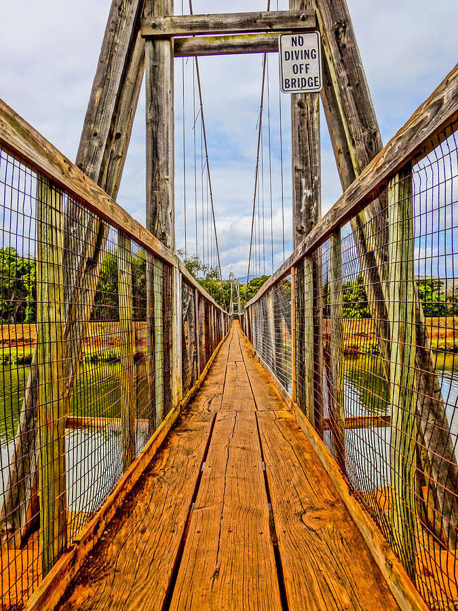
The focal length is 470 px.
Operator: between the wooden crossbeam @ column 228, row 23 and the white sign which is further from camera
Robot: The wooden crossbeam.
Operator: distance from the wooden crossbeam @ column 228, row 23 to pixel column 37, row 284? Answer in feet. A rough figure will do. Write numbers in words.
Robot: Eleven feet.
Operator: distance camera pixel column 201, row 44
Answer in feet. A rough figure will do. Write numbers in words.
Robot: Thirteen feet.
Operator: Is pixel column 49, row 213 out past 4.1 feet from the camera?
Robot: Yep.
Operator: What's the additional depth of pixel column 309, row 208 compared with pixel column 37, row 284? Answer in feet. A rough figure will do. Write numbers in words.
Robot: Six feet.
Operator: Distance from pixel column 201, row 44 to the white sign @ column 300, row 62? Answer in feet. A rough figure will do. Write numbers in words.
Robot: Four feet.
